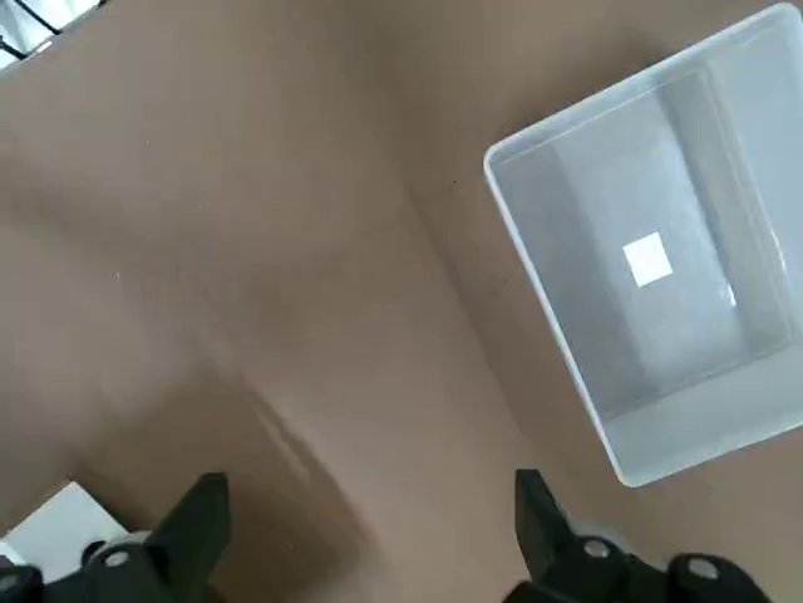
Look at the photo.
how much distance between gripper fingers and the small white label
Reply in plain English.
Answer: The gap between the jaw tips and the small white label is about 42.0cm.
